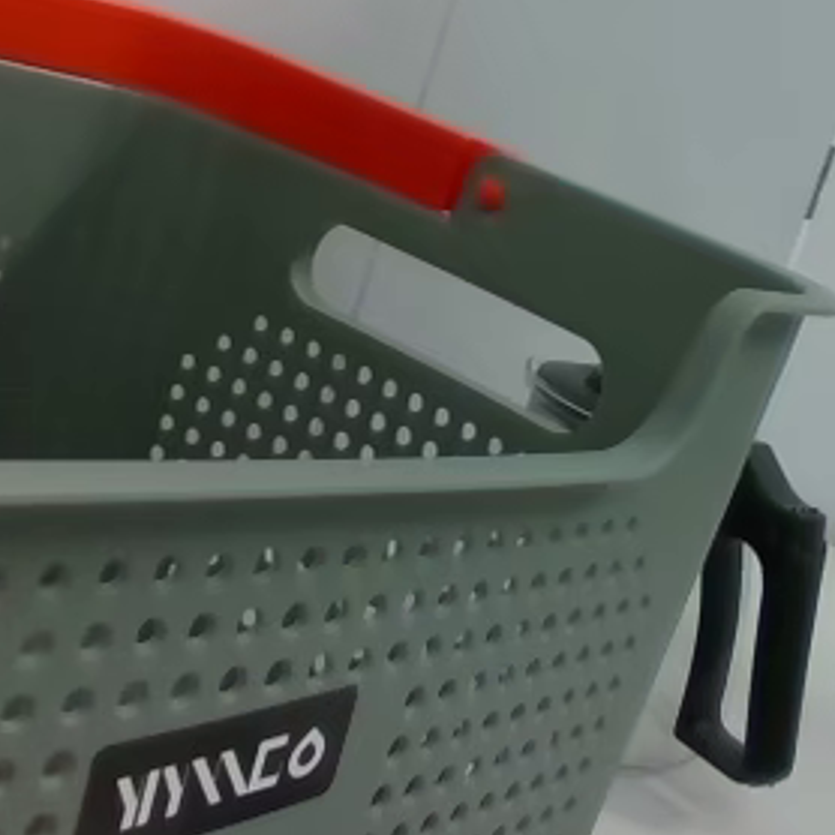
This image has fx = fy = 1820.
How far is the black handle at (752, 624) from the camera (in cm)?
59.3
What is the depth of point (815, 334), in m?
1.041
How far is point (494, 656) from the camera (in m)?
0.354
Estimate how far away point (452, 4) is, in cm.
68.6
